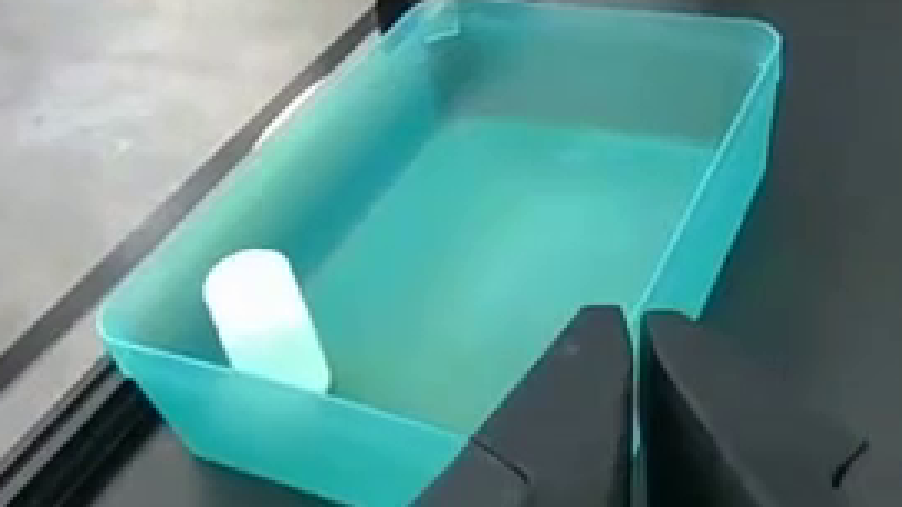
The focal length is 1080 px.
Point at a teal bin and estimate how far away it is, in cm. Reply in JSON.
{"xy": [509, 183], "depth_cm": 51.4}
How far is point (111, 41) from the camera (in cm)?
258.0
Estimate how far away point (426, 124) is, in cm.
55.2
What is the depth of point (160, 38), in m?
2.557
